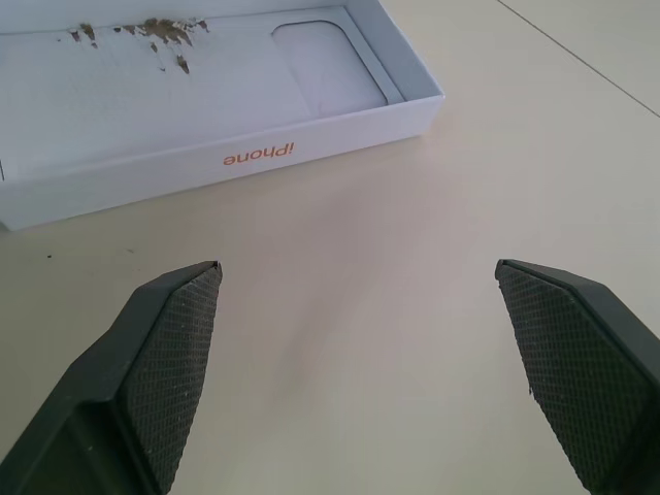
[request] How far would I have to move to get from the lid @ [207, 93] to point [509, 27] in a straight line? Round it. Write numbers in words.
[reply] Ten inches.
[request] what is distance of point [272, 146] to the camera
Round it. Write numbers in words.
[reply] Seven inches.
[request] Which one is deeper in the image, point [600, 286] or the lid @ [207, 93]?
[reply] The lid @ [207, 93].
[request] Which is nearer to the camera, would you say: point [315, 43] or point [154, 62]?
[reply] Point [154, 62].
